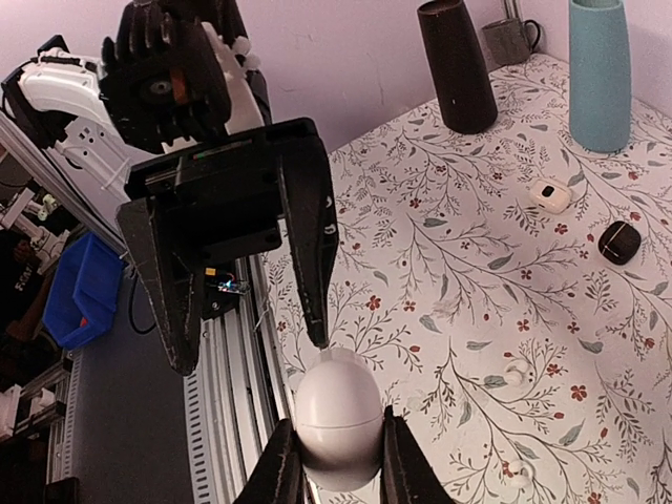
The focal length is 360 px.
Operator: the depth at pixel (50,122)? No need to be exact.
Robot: ~32 centimetres
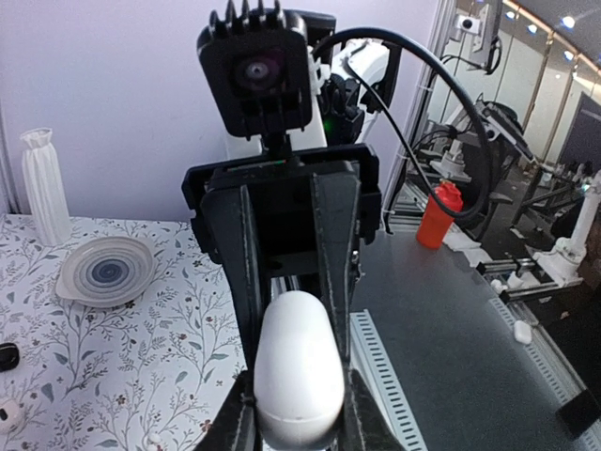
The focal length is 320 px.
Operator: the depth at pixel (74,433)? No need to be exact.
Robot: ~28 centimetres
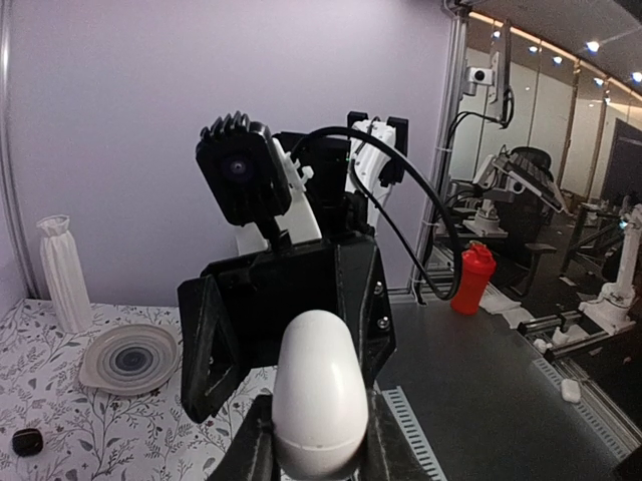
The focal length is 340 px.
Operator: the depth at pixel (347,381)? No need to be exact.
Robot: ~8 centimetres
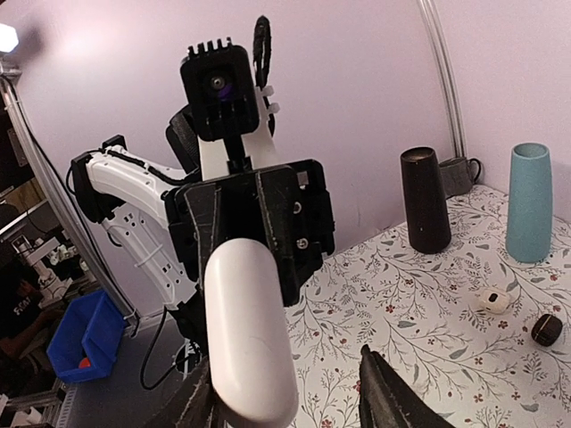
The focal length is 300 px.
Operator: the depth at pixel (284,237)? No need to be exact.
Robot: ~12 centimetres
